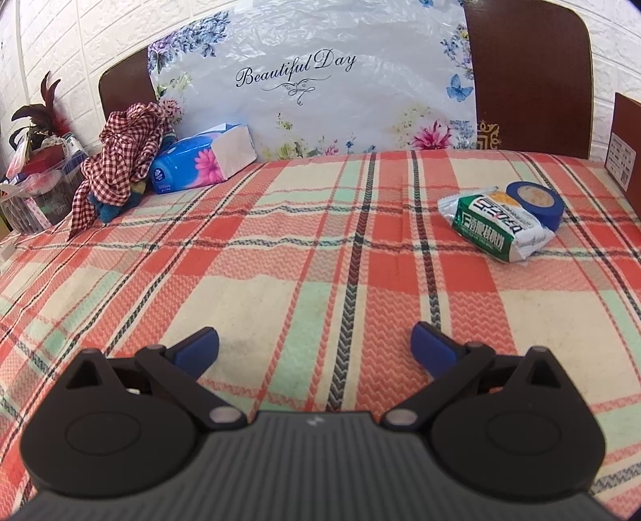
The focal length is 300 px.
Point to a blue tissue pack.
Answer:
[200,160]

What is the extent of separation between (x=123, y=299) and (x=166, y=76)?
1.234 ft

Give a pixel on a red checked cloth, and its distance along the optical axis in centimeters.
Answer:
(120, 152), 32.1 centimeters

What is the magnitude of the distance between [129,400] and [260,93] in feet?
1.353

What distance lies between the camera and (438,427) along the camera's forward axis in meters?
0.054

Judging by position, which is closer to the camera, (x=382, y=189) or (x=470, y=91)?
(x=382, y=189)

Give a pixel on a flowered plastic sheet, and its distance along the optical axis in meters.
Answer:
(313,80), 0.347 meters

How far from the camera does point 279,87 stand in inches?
14.20

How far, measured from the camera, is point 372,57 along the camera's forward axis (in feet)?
1.024

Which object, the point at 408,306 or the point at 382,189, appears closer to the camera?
the point at 408,306

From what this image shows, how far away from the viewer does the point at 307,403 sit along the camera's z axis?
0.391 feet

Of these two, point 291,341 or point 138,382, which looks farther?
point 291,341

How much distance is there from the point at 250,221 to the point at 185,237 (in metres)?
0.065

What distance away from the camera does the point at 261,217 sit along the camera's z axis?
0.262m

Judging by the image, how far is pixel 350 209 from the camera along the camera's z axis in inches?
9.79

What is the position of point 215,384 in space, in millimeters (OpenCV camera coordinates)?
(-48, 61, 133)

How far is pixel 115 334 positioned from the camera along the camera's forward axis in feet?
0.563

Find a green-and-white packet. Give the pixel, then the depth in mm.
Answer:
(495, 223), 162 mm

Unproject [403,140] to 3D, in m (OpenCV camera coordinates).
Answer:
(0.124, -0.162, 0.369)

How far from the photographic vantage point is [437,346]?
10.2 cm

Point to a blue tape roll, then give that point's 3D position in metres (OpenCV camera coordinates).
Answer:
(535, 202), at (0.181, -0.046, 0.189)

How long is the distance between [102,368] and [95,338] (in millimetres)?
138
